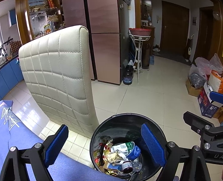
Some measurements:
measured depth of the surface at x=126, y=13 (inches): 47
the small dark bottle at x=126, y=166 distance from viewpoint (inches): 13
distant one of the round black trash bin at x=118, y=119, the surface at x=122, y=136: surface at x=122, y=136
lens-to-surface at x=124, y=59 distance (inches): 58
the surface at x=47, y=21 vs the surface at x=90, y=75 depth delta (inches): 40
